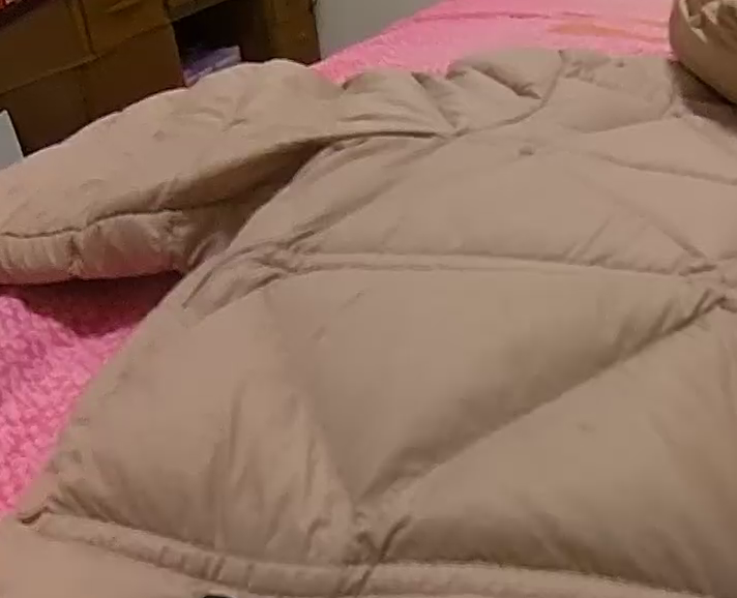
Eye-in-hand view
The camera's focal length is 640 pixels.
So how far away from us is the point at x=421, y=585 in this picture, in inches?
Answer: The depth is 3.5 inches.
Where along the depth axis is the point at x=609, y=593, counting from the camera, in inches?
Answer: 3.1 inches or so.
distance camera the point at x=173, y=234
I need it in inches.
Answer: Depth: 8.0 inches.
